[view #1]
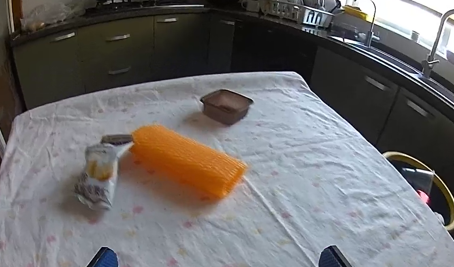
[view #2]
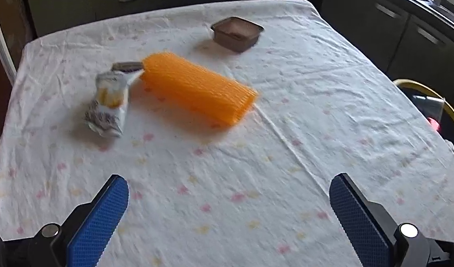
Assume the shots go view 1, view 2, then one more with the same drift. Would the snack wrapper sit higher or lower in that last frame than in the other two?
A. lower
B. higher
B
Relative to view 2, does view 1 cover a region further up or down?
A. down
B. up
B
